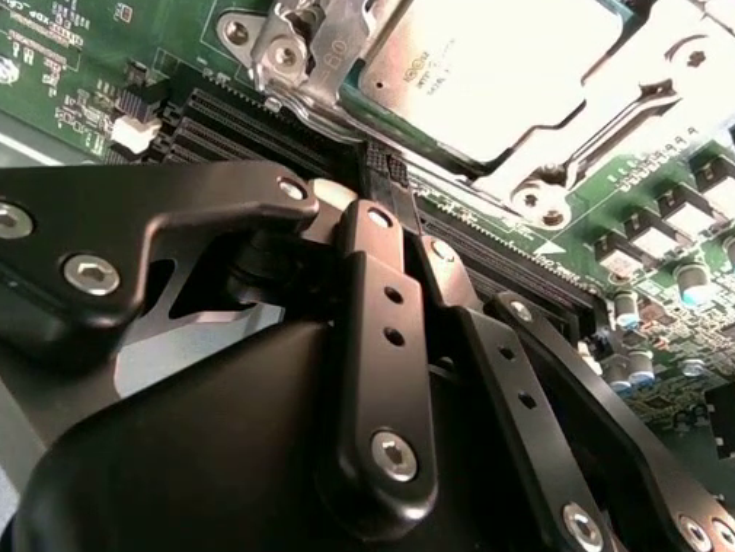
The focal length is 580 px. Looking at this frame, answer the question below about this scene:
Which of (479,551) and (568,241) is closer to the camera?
(479,551)

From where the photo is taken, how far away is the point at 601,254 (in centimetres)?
16.5

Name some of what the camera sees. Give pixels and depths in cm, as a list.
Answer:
- cpu (494, 37): 11.9 cm

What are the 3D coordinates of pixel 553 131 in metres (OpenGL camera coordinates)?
(0.042, 0.033, -0.135)

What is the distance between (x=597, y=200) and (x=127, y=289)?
0.414ft

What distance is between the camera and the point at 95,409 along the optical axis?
69mm

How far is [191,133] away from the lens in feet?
0.50

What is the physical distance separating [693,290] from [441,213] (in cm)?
7.2

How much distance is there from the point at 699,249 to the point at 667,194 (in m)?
0.02

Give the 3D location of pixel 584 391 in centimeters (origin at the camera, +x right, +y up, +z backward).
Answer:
(4.1, -2.2, -11.3)

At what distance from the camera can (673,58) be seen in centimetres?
12.0

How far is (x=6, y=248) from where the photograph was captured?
6.7 cm

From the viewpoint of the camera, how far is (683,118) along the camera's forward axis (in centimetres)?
13.3

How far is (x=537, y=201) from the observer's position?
0.15m

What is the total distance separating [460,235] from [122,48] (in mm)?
104

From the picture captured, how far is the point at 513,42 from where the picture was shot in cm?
12.0

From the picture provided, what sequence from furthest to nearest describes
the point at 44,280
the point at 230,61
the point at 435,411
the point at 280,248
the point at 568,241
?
the point at 568,241, the point at 230,61, the point at 280,248, the point at 435,411, the point at 44,280

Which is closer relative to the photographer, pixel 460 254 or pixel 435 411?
pixel 435 411
